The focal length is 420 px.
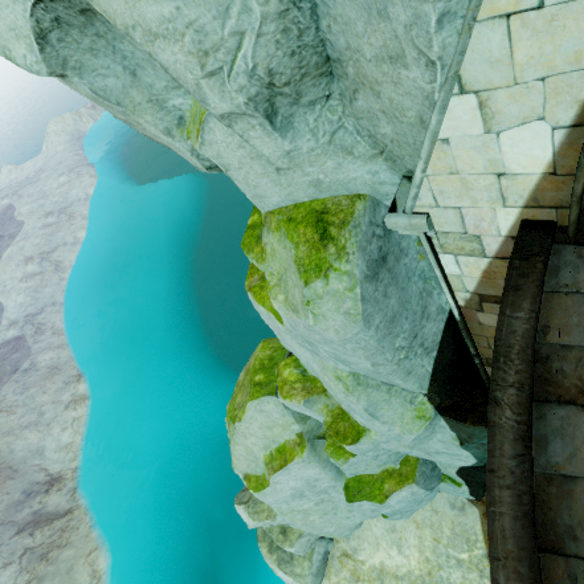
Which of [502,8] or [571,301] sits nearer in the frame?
[502,8]

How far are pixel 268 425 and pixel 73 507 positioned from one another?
19.8 meters

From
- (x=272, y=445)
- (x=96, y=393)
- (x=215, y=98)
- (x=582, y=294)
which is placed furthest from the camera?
(x=96, y=393)

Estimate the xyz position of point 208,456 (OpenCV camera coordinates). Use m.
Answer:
(-4.93, 9.70, 25.63)

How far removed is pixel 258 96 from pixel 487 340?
4638 mm

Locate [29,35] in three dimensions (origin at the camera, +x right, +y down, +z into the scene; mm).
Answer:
(-2368, -2329, 3802)

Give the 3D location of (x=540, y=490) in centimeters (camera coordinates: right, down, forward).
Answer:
(158, 125, 269)

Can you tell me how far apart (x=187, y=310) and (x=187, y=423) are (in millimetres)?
11199

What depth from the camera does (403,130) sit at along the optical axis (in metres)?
3.59

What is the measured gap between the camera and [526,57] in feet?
7.94

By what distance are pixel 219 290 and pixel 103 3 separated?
119 feet

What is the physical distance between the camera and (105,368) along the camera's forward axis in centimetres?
3163

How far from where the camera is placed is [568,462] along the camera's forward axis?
2690mm

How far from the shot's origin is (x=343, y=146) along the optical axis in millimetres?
4446

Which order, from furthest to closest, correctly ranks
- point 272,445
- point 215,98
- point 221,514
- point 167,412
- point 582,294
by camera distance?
point 167,412, point 221,514, point 272,445, point 215,98, point 582,294

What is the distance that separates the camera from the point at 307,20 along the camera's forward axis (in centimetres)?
312

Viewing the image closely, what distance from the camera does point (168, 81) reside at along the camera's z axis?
453cm

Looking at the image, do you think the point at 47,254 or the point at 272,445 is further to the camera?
the point at 47,254

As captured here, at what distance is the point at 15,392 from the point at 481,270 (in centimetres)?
3454

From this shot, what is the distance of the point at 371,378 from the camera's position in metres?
7.31

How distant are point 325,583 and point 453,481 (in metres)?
7.16

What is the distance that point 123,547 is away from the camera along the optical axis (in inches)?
896

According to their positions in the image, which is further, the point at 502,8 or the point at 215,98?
the point at 215,98
